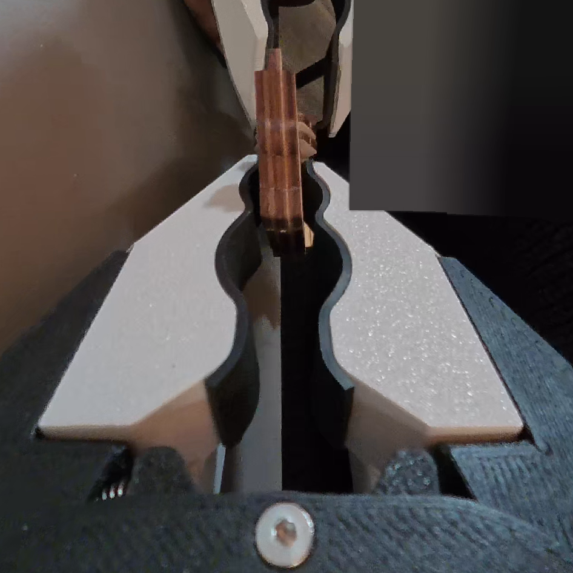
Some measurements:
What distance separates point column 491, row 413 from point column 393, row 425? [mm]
13 mm
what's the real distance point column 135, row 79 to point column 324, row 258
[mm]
98 mm
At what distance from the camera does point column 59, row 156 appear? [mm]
125 mm
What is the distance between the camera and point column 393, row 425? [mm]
71 mm
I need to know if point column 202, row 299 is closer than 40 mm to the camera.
no
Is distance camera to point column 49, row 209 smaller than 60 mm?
no
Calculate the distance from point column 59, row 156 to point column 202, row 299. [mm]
71 mm
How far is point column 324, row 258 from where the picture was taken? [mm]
106 mm
